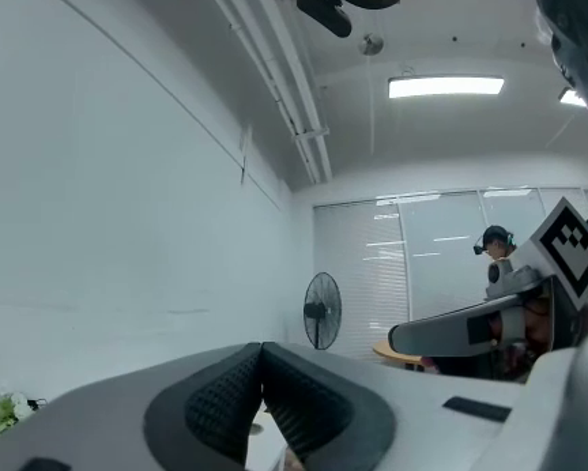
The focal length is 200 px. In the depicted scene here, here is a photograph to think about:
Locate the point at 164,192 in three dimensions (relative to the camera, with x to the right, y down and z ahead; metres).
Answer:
(-0.581, -0.203, 0.813)

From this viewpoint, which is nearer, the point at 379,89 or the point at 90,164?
the point at 90,164

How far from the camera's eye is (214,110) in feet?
4.072

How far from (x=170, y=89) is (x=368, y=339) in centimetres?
284.3

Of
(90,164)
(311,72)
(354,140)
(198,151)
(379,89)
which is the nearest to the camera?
(90,164)

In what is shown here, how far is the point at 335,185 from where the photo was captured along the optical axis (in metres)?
2.823

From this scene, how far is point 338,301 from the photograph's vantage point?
6.679 ft

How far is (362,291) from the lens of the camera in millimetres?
2391

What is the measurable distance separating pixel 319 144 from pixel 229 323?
1.912 m

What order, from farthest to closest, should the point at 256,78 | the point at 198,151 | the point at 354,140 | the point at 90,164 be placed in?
the point at 354,140 → the point at 256,78 → the point at 198,151 → the point at 90,164

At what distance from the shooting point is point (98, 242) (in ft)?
1.664

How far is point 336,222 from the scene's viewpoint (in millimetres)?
2693

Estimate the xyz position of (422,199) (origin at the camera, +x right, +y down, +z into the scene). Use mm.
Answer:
(1655, -467, 2508)

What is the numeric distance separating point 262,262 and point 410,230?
73.25 inches

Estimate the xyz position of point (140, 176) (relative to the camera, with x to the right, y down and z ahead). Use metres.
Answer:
(-0.617, -0.255, 0.692)

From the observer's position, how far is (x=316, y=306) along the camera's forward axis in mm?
2058

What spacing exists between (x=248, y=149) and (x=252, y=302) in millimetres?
1288

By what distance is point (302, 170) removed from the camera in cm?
300.1

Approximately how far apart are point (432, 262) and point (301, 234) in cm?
163.4

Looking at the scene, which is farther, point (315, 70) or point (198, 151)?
point (315, 70)

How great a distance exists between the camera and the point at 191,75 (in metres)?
1.011

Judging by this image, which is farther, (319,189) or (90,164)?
(319,189)

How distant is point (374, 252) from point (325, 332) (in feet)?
3.683
